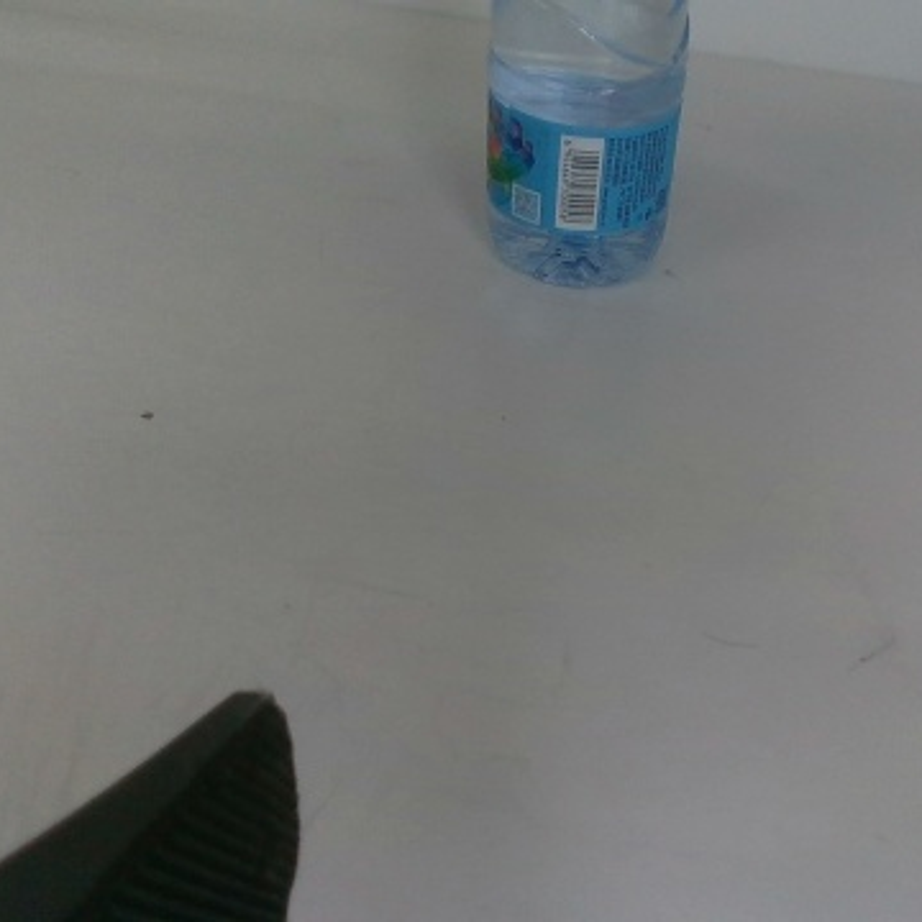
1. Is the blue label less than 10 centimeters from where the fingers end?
No.
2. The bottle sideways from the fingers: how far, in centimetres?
It's 0.7 centimeters left.
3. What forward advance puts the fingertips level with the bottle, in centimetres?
Around 28.0 centimeters forward.
